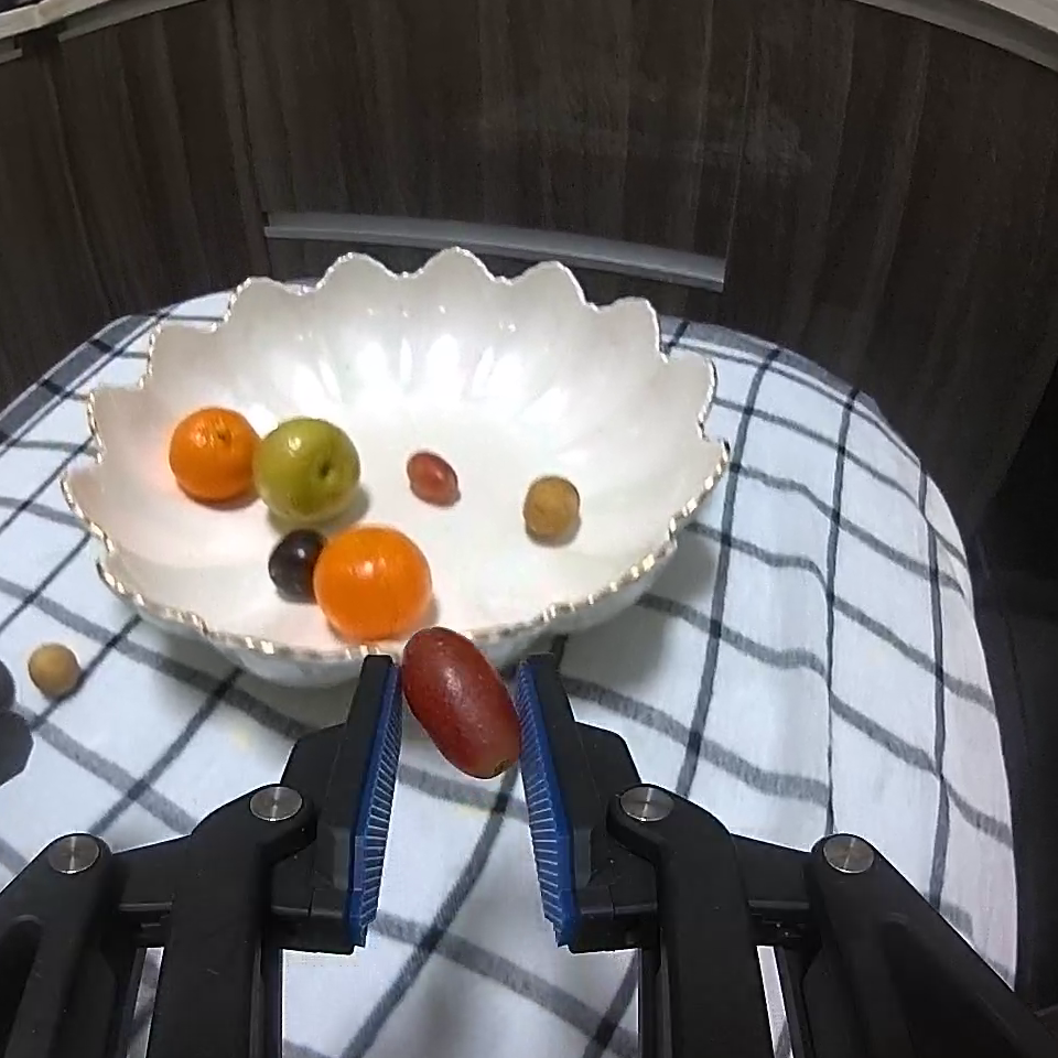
Which way should the small tan fruit near (52, 670) be pushed to move it toward the nearest side edge of the photo, left or right? Answer: left
Scanning the photo from the right edge inward, does the small tan fruit near (52, 670) show up earlier than the red oblong grape near (462, 703)? Answer: no
Is the sign of range_to(the small tan fruit near (52, 670)) minus range_to(the red oblong grape near (462, 703)) positive or negative? Answer: positive
